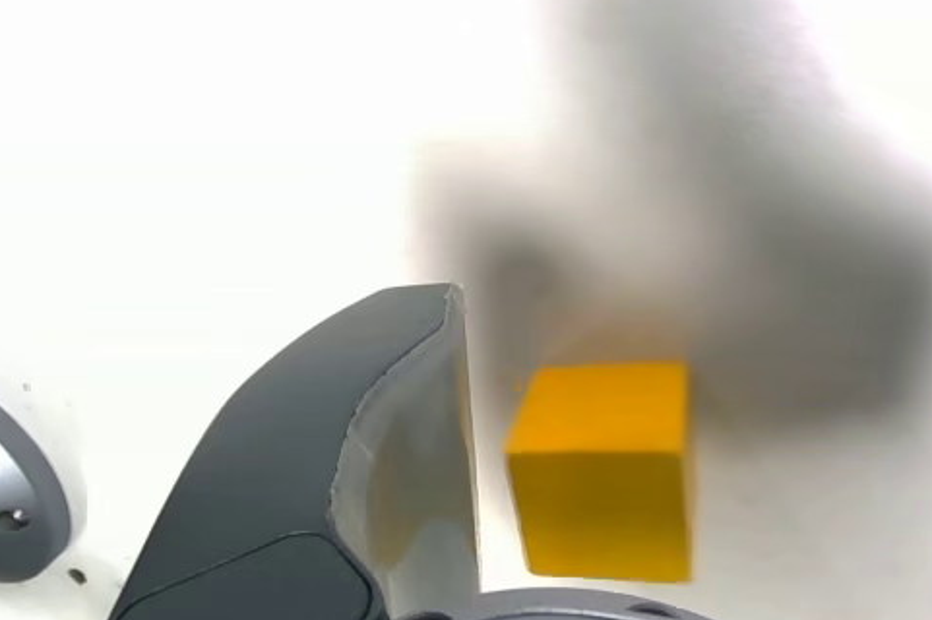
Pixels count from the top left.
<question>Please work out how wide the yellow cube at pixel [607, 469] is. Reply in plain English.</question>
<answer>To fit around the yellow cube at pixel [607, 469], the fingers should spread 4.0 cm.</answer>
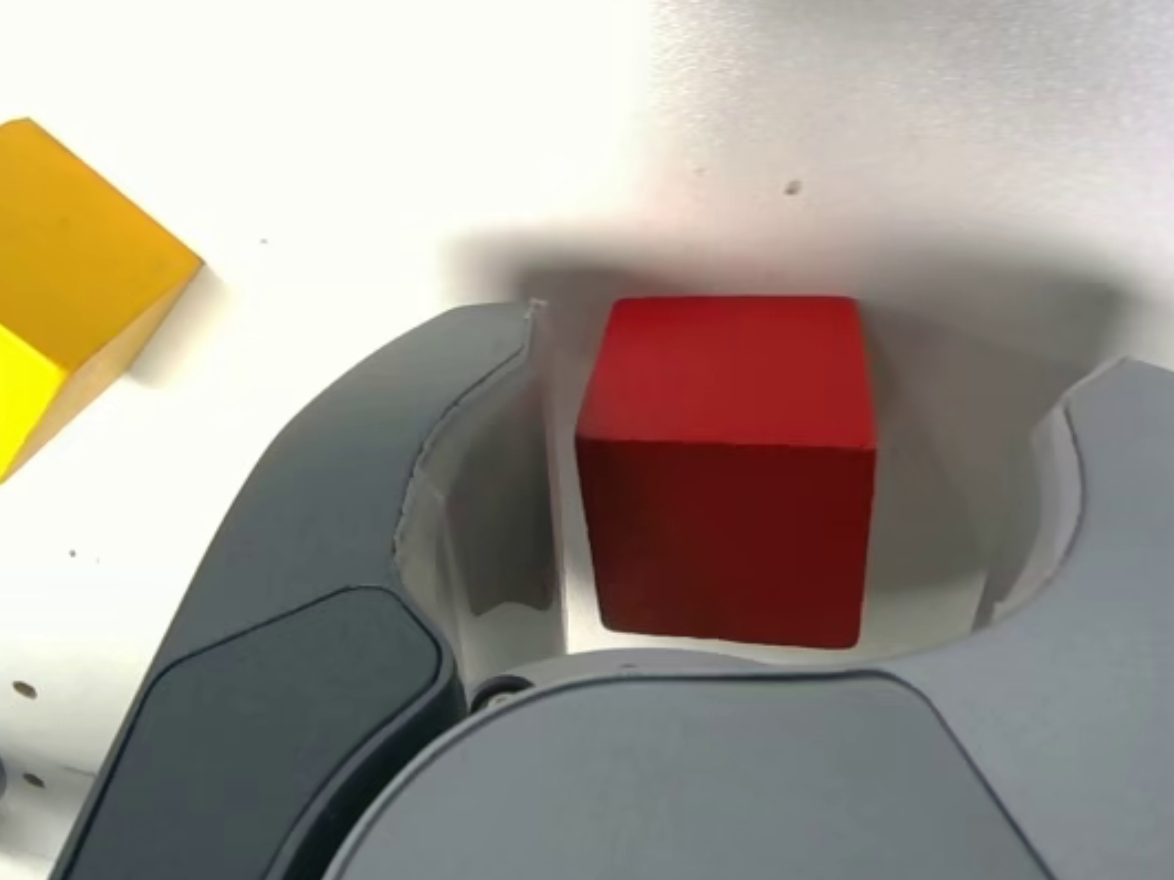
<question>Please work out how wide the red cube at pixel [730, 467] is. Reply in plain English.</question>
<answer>To fit around the red cube at pixel [730, 467], the fingers should spread 3.9 cm.</answer>
